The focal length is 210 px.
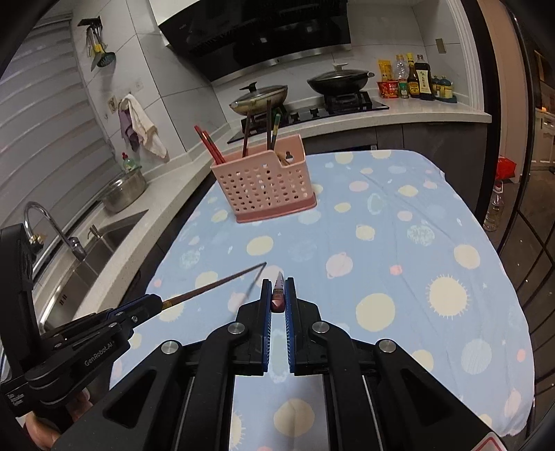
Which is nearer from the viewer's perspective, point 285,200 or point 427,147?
point 285,200

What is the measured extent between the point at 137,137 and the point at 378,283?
110.3cm

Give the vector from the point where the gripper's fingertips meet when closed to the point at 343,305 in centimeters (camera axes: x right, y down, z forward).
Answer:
(8.4, 5.7, 13.3)

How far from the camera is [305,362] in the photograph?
0.199 feet

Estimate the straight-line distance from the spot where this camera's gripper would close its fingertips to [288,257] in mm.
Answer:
229

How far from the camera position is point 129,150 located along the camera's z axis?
34.19 inches

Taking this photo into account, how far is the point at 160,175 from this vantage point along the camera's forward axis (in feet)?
3.134

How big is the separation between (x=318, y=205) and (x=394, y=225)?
167 millimetres

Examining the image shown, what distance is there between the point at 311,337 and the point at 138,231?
1.949 feet

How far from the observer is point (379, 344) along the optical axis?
2.42 inches

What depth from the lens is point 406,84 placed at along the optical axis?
2.718ft

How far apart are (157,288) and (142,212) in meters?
0.359

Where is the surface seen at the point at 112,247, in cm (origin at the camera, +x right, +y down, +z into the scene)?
(-70.6, 6.2, 70.8)

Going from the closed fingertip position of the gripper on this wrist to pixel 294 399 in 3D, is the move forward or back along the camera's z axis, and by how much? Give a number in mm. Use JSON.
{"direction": "forward", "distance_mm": 57}

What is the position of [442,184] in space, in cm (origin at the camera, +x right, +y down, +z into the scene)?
(36.5, -10.9, 37.1)

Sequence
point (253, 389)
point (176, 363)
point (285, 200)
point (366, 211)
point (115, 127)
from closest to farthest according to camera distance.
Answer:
point (176, 363), point (253, 389), point (366, 211), point (285, 200), point (115, 127)

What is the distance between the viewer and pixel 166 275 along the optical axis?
413 mm

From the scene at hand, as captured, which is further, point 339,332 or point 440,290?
point 440,290

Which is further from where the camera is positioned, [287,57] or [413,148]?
[287,57]

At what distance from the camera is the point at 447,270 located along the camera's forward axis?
0.777ft

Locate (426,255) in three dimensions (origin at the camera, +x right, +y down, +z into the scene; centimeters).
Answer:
(22.3, 3.4, 26.9)

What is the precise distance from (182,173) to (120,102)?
561 mm

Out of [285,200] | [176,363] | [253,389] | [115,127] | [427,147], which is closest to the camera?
[176,363]

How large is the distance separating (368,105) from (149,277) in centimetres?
105.4

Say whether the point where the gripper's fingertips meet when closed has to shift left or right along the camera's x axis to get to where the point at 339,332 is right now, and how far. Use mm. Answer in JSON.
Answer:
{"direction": "right", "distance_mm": 21}

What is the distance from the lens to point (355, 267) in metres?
0.300

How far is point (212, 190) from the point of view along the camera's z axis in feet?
2.223
